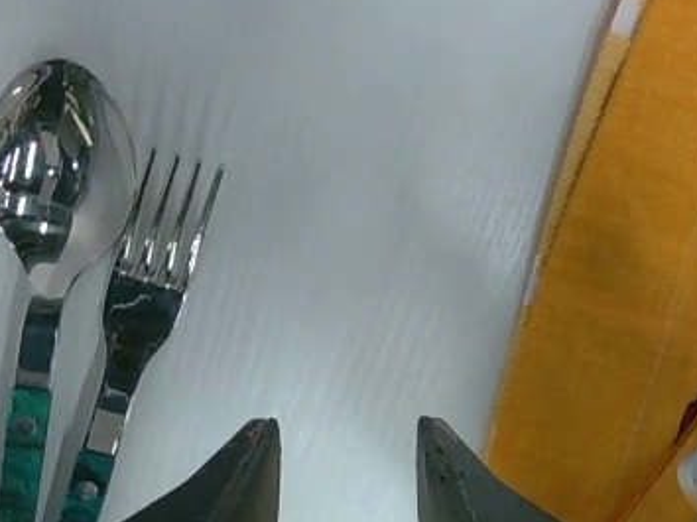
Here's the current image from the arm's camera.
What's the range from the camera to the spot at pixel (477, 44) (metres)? The distance between the camera and the spot at pixel (477, 44) comes out to 0.247 m.
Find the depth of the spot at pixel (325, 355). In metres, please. The range from the camera to the spot at pixel (325, 355) is 0.257 m.
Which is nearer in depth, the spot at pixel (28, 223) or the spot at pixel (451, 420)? Between the spot at pixel (28, 223) and the spot at pixel (451, 420), the one that comes first in depth is the spot at pixel (28, 223).
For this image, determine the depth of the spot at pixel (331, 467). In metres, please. The estimated depth of the spot at pixel (331, 467) from the camera is 0.265 m.
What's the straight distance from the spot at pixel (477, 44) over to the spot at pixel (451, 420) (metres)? The estimated distance from the spot at pixel (451, 420) to the spot at pixel (477, 44) is 0.126 m.
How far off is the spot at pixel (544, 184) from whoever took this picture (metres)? The photo places the spot at pixel (544, 184) at a depth of 0.260 m.
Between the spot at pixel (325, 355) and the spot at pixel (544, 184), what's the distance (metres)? As the crow flies, the spot at pixel (325, 355) to the spot at pixel (544, 184) is 0.092 m.
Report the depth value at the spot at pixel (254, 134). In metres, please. From where the picture was taken, the spot at pixel (254, 134) is about 0.239 m away.
